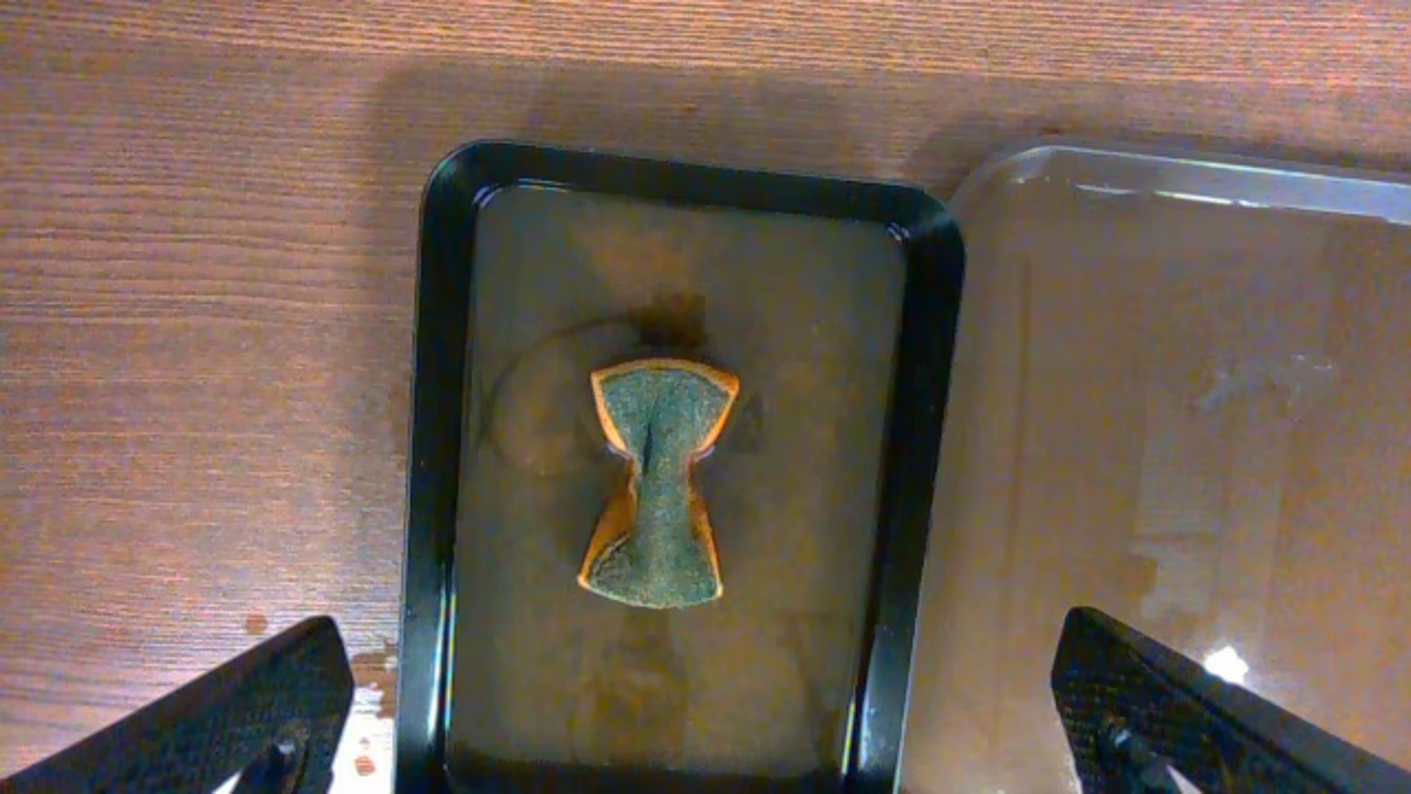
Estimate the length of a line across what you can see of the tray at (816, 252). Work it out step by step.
Physical size ≈ 19.9 cm
Edges: (411, 464), (931, 488)
Apparent size = √((931 − 411)² + (488 − 464)²) = 521 px
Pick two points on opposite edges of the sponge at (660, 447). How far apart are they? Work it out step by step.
Physical size ≈ 9.2 cm
Edges: (650, 607), (666, 361)
Apparent size = √((666 − 650)² + (607 − 361)²) = 247 px
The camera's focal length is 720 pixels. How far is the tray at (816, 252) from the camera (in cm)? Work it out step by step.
Depth = focal length × physical size / apparent size = 720 × 19.9 / 521 = 27.5 cm
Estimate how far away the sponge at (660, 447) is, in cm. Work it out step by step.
Depth = focal length × physical size / apparent size = 720 × 9.2 / 247 = 26.8 cm
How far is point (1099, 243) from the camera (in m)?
0.294
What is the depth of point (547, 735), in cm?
30.3
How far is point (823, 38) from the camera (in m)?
0.282
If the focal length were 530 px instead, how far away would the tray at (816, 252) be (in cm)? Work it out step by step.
Depth = focal length × physical size / apparent size = 530 × 19.9 / 521 = 20.2 cm
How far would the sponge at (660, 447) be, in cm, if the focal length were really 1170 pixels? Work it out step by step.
Depth = focal length × physical size / apparent size = 1170 × 9.2 / 247 = 43.6 cm
